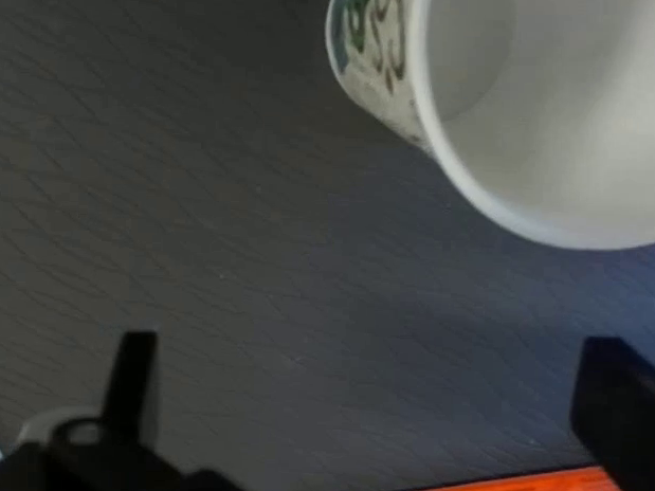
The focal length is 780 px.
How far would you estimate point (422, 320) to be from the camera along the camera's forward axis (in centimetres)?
29.0

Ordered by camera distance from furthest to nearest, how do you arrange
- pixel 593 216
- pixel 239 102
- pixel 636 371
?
pixel 239 102, pixel 593 216, pixel 636 371

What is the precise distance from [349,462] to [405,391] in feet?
0.117

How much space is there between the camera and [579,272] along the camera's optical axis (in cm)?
30.1

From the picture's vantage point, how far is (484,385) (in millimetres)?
304

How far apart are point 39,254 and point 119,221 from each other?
2.8 centimetres

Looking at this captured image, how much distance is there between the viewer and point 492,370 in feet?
0.996

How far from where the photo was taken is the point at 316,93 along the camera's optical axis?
0.848 ft

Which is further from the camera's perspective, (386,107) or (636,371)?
(386,107)

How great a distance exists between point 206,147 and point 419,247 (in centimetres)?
8.4

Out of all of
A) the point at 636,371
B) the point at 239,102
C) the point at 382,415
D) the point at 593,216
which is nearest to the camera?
the point at 636,371

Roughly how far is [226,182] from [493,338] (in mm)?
118

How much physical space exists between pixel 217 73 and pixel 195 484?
0.175 m

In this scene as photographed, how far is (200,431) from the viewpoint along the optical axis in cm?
27.9

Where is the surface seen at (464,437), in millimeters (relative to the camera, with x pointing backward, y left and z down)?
(-309, -52, 75)

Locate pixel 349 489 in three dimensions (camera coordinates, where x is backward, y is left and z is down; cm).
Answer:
(-30.3, -0.8, 9.5)

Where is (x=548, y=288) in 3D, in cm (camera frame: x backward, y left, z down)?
(-29.9, -8.0, 1.6)

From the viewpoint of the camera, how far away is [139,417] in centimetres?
11.9

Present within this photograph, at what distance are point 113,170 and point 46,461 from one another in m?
0.153

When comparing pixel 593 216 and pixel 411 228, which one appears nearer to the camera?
pixel 593 216

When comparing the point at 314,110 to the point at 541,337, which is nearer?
the point at 314,110

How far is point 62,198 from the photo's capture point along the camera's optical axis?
24.5 centimetres

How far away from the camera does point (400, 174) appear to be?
273 millimetres
